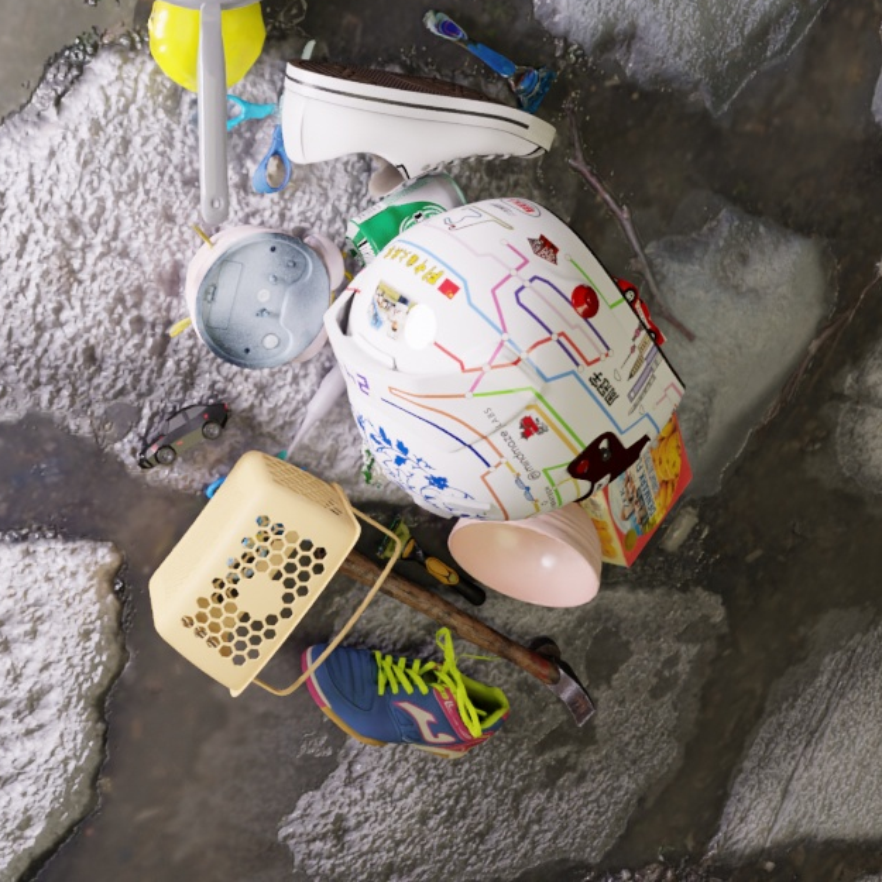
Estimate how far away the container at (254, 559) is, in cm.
113.0
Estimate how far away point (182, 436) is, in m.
1.085
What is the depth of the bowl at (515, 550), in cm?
124.7
